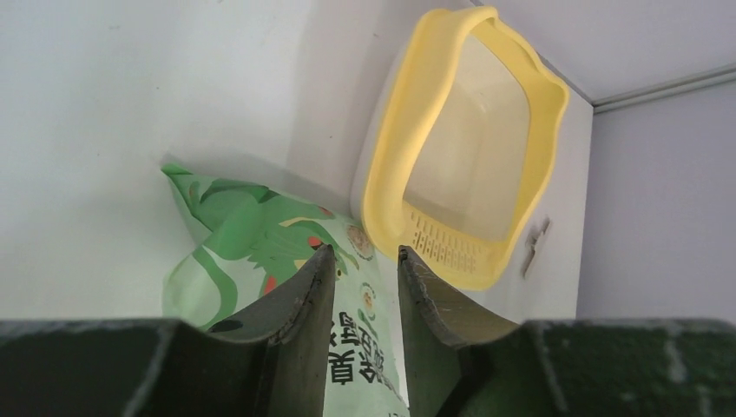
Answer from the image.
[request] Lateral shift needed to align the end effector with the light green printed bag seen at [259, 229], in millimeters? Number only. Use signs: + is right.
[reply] -101
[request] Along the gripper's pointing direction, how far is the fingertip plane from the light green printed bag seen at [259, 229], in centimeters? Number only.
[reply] 12.5
